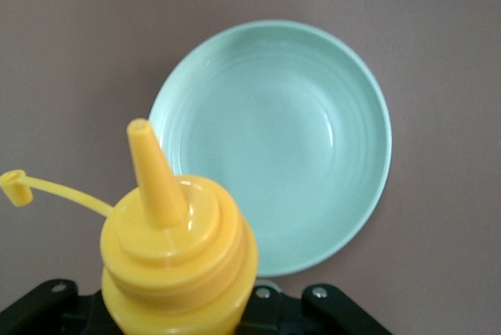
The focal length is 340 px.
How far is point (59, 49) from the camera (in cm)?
39.9
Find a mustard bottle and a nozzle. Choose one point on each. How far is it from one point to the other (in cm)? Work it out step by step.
Mustard bottle: at (179, 254), depth ≈ 8.8 cm
Nozzle: at (166, 204), depth ≈ 9.2 cm
Gap across the image ≈ 1.3 cm
Depth gap = 9.2 - 8.8 = 0.4 cm
Total distance = √(gap across the image² + depth gap²) = √(1.3² + 0.4²) = 1.4 cm
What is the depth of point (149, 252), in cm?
8.9
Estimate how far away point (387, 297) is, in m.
0.24
